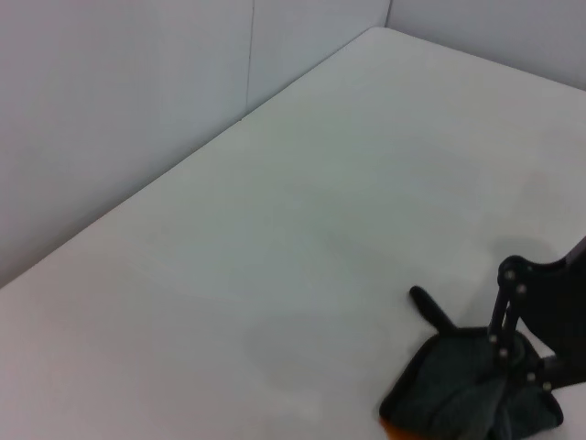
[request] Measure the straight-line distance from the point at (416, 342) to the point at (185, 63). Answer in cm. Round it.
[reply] 30 cm
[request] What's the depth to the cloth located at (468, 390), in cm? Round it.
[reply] 37 cm
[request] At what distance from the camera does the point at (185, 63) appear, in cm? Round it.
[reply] 49 cm
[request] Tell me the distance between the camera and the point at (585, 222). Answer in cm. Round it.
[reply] 56 cm
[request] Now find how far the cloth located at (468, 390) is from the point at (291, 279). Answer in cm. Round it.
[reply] 15 cm
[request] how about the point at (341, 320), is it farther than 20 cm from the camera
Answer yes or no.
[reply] Yes
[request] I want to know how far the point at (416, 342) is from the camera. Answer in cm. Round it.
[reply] 42 cm
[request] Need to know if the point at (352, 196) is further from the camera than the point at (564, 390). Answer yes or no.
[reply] Yes
